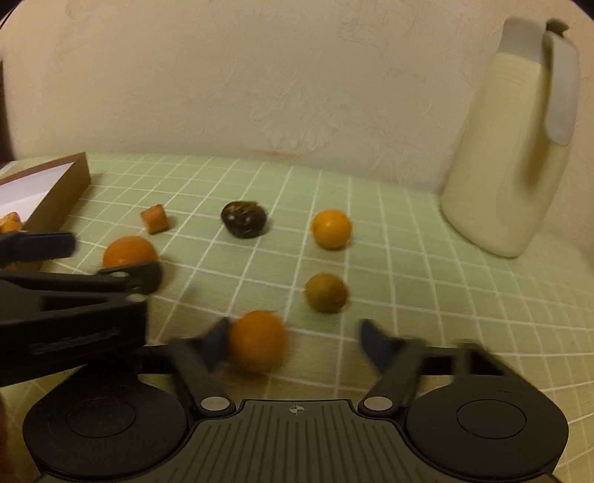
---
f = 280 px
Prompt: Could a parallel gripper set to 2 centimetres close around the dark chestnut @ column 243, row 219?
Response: no

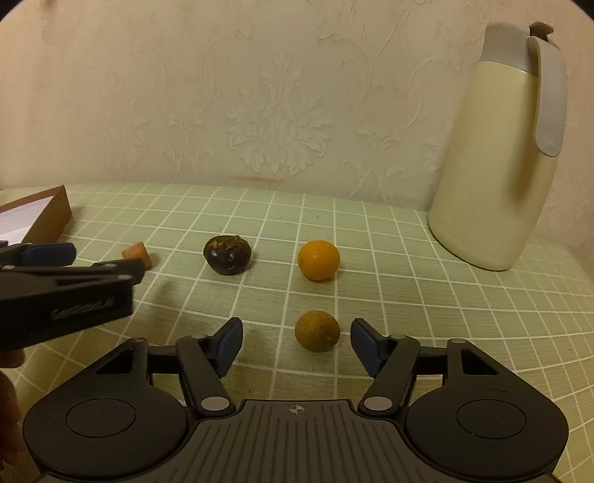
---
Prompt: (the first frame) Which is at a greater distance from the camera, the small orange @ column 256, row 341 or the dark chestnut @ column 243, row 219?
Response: the dark chestnut

